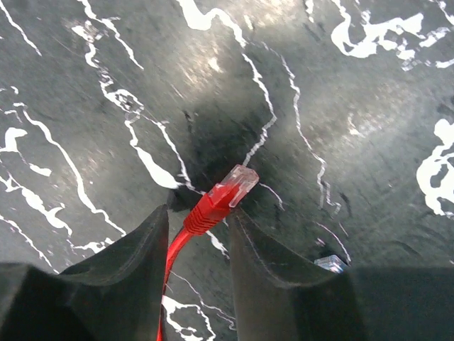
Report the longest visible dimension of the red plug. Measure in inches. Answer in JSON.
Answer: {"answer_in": 1.7}
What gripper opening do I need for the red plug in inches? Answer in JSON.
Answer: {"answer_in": 0.5}
